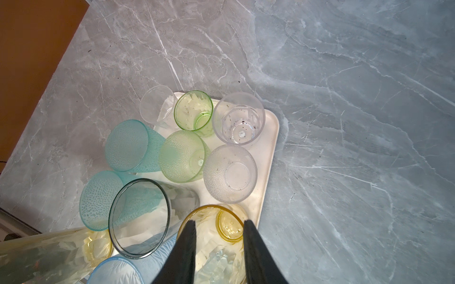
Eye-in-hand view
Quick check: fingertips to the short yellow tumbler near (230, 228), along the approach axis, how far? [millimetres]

About 129 mm.

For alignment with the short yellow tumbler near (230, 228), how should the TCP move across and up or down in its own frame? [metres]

Go 0.018 m to the right and 0.183 m down.

